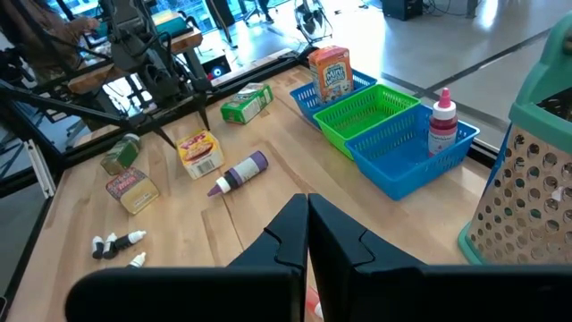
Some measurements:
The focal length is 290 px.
Question: camera to the surface at (504, 78) distance pls
A: 61 cm
B: 196 cm
C: 34 cm
D: 110 cm
Answer: B

Question: Tell me which of the grater near (527, 179) and the green bin near (375, 111) is more distant from the lens.
A: the green bin
B: the grater
Answer: A

Question: How much distance separates the camera from the surface at (408, 77)?
A: 230 cm
B: 559 cm
C: 359 cm
Answer: A

Question: What's the distance from my viewpoint to the surface at (370, 82)?
A: 29 cm
B: 59 cm
Answer: B

Question: Which one's further back, the surface at (511, 20) or the surface at (487, 122)?
A: the surface at (511, 20)
B: the surface at (487, 122)
Answer: A

